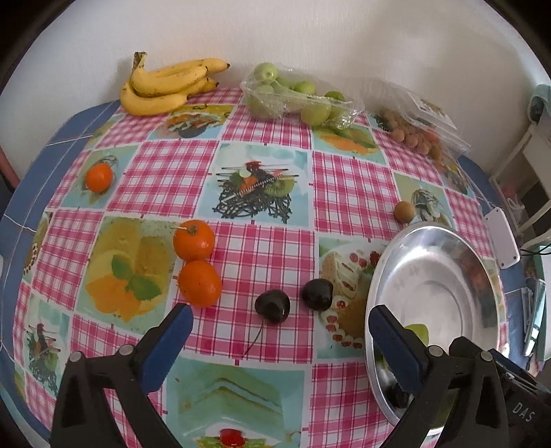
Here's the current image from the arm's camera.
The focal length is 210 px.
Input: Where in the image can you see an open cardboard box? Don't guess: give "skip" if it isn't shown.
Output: skip
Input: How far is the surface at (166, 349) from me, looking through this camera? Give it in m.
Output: 0.073
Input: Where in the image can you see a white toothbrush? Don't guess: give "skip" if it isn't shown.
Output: skip
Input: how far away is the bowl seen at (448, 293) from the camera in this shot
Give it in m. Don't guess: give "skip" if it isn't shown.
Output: 0.198
